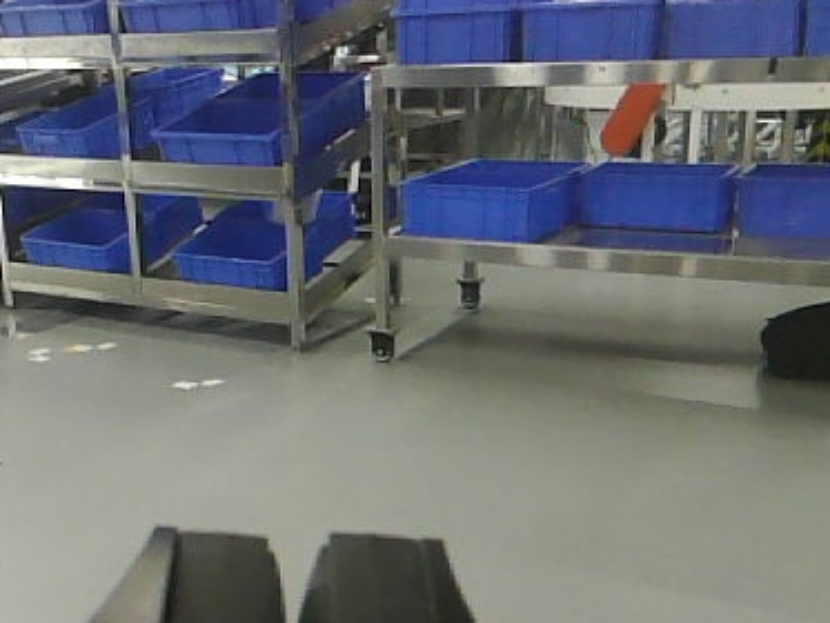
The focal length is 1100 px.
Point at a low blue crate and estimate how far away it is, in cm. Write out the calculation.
Pixel: (481, 199)
Opposite edges: (401, 201), (575, 201)
Apparent size = 575 - 401 = 174 px
Actual size: about 48.0 cm
Distance = focal length * actual size / apparent size = 1100 * 48.0 / 174 = 303.4 cm
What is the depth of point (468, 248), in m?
2.91
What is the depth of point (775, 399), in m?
2.67
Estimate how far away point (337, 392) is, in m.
2.87
